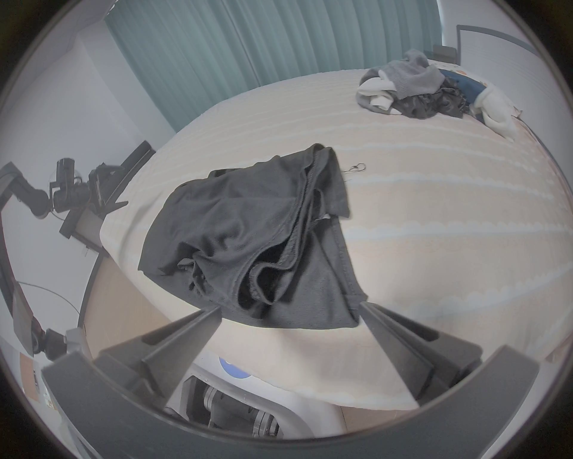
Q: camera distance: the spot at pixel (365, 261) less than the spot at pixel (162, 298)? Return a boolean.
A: True
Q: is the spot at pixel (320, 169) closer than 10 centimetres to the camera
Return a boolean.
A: False
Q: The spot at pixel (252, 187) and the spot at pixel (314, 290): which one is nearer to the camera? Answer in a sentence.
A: I'd say the spot at pixel (314, 290).
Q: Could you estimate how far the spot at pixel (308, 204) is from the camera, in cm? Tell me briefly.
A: Estimated at 14.9 centimetres.
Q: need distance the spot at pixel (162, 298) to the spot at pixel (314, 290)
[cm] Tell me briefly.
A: Roughly 21.5 centimetres in a straight line.
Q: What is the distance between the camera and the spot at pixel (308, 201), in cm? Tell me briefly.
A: Somewhere near 14.9 centimetres.
